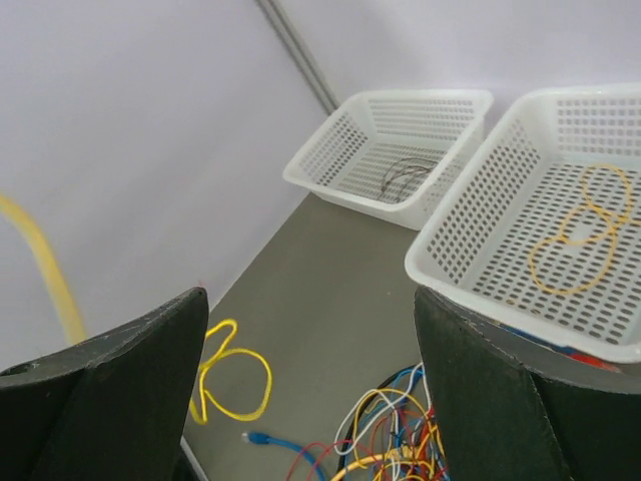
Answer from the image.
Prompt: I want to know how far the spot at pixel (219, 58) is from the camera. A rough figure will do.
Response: 0.77 m

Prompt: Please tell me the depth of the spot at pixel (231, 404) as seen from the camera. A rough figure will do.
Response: 0.63 m

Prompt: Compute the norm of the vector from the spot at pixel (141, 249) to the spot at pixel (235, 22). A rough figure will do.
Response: 0.49 m

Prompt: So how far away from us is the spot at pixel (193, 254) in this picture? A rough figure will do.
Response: 0.84 m

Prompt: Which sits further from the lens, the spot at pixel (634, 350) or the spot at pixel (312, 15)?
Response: the spot at pixel (312, 15)

